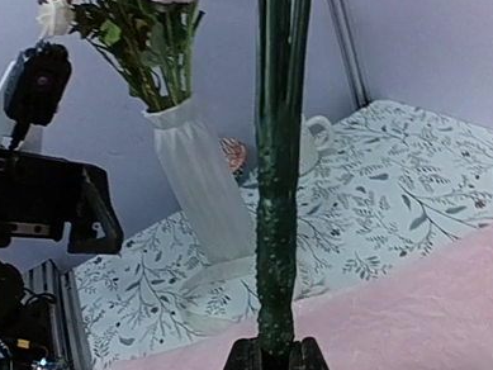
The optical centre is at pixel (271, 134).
**Question:** Give three numbers, x, y, z, in centimeters: the position of the cream mug relative to the camera, with axes x right, y down, z forward.
**Answer:** (7.7, 2.1, 75.1)

**Question:** What is the camera-relative position of the vase, in centimeters, with the axes x right, y down, z forward?
**Answer:** (-9.6, 1.4, 49.9)

